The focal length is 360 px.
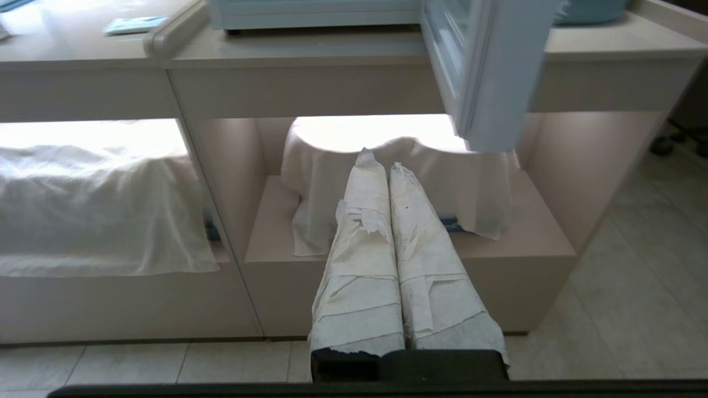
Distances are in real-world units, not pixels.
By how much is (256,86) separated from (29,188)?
2.287ft

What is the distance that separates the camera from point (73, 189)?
84.3 cm

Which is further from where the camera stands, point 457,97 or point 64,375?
point 64,375

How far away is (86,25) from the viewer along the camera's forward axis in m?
0.66

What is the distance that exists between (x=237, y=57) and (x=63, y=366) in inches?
45.83

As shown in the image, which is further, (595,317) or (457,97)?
(595,317)

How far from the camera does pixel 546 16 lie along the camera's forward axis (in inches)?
9.12

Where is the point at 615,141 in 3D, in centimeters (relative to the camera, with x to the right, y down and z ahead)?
(53.9, -11.8, 73.8)

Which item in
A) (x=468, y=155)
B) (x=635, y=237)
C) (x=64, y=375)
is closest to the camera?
(x=468, y=155)

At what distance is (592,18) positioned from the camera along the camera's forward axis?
2.065 feet

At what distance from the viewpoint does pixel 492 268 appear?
2.995 ft

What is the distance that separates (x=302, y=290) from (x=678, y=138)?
79.82 inches

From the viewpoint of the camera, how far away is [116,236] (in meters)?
0.87

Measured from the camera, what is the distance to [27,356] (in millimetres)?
1110

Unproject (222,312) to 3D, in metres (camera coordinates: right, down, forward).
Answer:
(-0.381, 0.325, 1.018)

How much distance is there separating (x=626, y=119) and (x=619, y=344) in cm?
83.1

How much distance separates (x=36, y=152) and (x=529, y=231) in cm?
126.4

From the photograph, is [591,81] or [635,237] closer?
[591,81]

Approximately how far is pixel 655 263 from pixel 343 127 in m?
1.38

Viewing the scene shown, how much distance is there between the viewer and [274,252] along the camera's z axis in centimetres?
89.7

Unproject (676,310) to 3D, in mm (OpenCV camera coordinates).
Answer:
(1122, 394, 1240)

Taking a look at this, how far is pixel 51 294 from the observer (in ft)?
3.09

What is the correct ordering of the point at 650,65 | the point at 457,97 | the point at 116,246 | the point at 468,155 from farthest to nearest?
1. the point at 116,246
2. the point at 468,155
3. the point at 650,65
4. the point at 457,97
